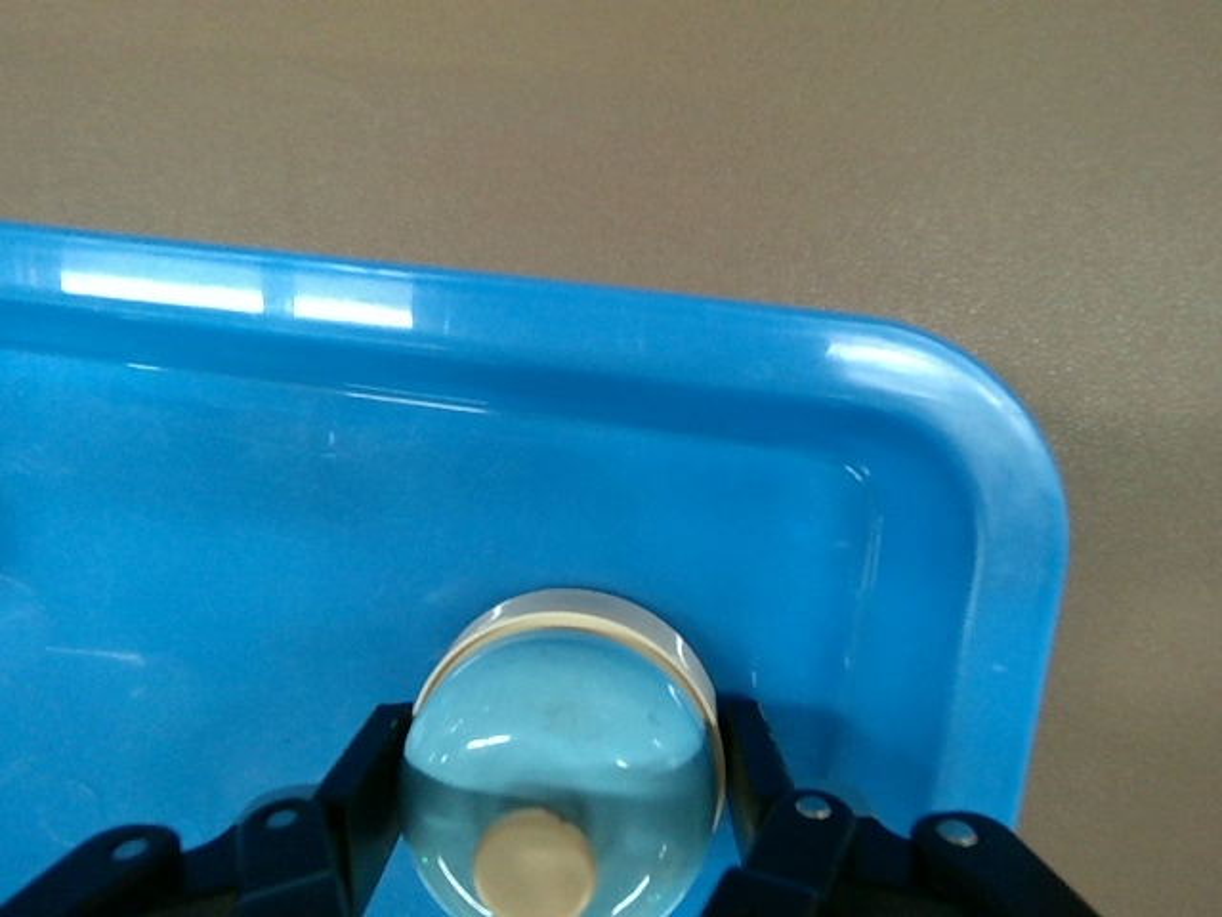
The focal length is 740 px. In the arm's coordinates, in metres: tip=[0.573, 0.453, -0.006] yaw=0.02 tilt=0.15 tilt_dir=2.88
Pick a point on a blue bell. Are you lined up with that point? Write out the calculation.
Blue bell: pixel (566, 707)
Spot straight below the gripper: (566, 730)
Offset right in the picture ≈ 0.008 m
Offset up in the picture ≈ 0.023 m
Picture right, in the arm's axes = (cos(yaw), sin(yaw)) = (cos(0.02), sin(0.02)) = (1.000, 0.020)
Picture up, in the arm's axes = (-sin(yaw), cos(yaw)) = (-0.020, 1.000)
Move = offset right × picture right + offset up × picture up = 0.008 × (1.000, 0.020) + 0.023 × (-0.020, 1.000) = (0.008, 0.023) m
New position = tip + move = (0.573, 0.453) + (0.008, 0.023) = (0.581, 0.476) m
Length of the move = √(0.008² + 0.023²) = 0.024 m
Lined up (within 0.02 m)? 0.024 ≥ 0.02, so no
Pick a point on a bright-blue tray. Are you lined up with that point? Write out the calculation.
Bright-blue tray: pixel (573, 442)
Spot straight below the gripper: (566, 730)
Offset right in the picture ≈ 0.004 m
Offset up in the picture ≈ 0.065 m
Picture right, in the arm's axes = (cos(yaw), sin(yaw)) = (cos(0.02), sin(0.02)) = (1.000, 0.020)
Picture up, in the arm's axes = (-sin(yaw), cos(yaw)) = (-0.020, 1.000)
Move = offset right × picture right + offset up × picture up = 0.004 × (1.000, 0.020) + 0.065 × (-0.020, 1.000) = (0.003, 0.065) m
New position = tip + move = (0.573, 0.453) + (0.003, 0.065) = (0.576, 0.518) m
Length of the move = √(0.003² + 0.065²) = 0.065 m
Lined up (within 0.02 m)? 0.065 ≥ 0.02, so no
